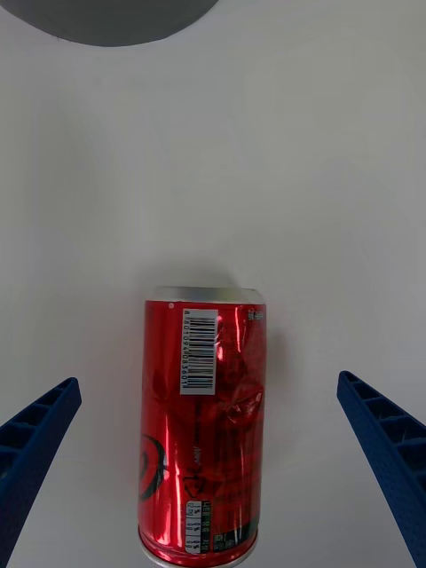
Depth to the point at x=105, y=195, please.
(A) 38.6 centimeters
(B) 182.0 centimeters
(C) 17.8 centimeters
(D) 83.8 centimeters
(C) 17.8 centimeters

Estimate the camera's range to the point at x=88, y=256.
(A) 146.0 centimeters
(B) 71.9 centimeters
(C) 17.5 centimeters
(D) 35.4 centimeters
(C) 17.5 centimeters

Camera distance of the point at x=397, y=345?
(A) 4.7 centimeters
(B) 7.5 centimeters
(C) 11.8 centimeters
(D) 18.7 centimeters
(D) 18.7 centimeters

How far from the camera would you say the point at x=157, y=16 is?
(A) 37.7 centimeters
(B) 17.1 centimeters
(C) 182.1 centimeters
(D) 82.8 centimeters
(B) 17.1 centimeters

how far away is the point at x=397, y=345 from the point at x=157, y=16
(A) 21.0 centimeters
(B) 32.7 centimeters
(A) 21.0 centimeters

